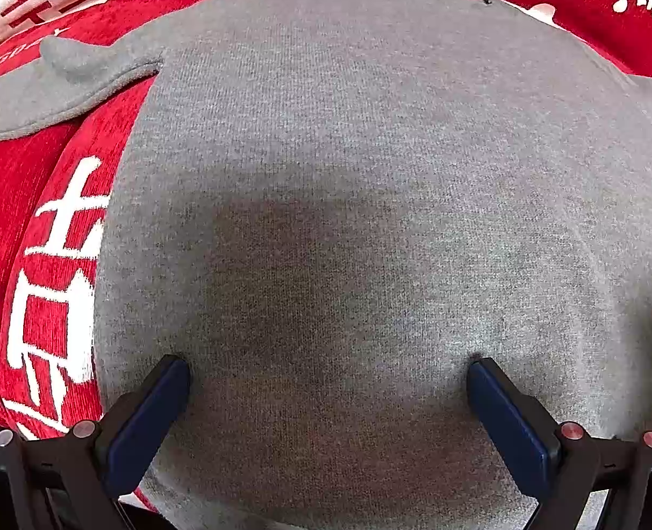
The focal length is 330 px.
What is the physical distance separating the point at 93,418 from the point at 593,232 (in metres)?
0.255

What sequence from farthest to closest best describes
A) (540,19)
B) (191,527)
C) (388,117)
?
(540,19)
(388,117)
(191,527)

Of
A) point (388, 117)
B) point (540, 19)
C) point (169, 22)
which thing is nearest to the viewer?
point (388, 117)

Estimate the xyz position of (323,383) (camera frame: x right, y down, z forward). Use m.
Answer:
(-0.001, 0.040, 0.109)

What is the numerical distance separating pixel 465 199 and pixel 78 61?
0.288 meters

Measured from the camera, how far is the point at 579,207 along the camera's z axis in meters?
0.137

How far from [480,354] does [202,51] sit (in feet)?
0.663

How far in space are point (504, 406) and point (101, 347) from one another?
14.4cm

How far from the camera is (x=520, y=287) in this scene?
12.2 centimetres

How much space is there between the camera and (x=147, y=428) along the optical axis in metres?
0.077

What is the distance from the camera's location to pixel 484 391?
9.5 centimetres

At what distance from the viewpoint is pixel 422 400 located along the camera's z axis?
108mm

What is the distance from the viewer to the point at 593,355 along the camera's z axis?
0.374 ft

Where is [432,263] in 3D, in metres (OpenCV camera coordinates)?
(0.041, 0.000, 0.123)

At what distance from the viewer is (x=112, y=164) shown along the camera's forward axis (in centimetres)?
13.8

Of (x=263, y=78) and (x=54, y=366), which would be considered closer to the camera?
(x=54, y=366)

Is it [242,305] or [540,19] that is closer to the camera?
[242,305]

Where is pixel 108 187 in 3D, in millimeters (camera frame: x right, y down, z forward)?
(-104, -37, 132)

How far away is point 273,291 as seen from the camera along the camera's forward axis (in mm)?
117

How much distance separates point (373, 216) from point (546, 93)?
162 millimetres

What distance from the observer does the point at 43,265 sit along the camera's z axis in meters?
0.121

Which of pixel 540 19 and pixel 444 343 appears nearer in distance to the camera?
pixel 444 343

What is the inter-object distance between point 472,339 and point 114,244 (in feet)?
0.484
